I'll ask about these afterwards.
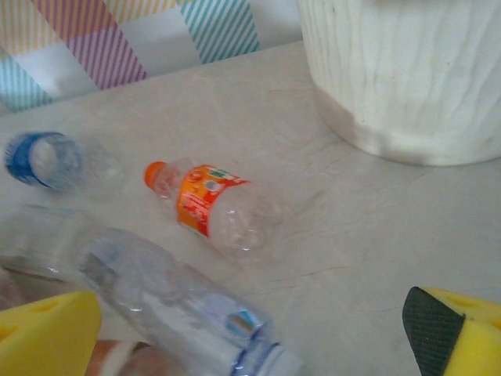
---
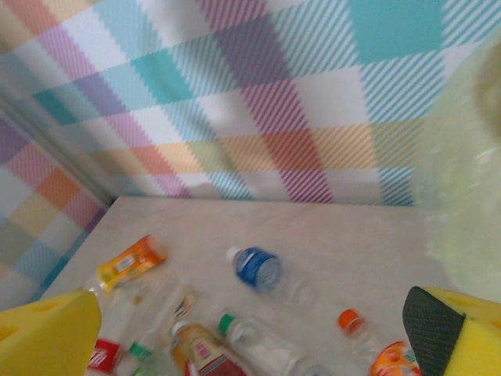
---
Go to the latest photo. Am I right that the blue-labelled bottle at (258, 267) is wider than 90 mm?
No
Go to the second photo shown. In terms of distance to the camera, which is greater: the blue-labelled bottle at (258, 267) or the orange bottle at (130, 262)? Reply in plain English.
The orange bottle is the farther one.
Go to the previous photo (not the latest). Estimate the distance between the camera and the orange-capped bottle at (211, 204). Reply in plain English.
The camera is 222 mm from the orange-capped bottle at (211, 204).
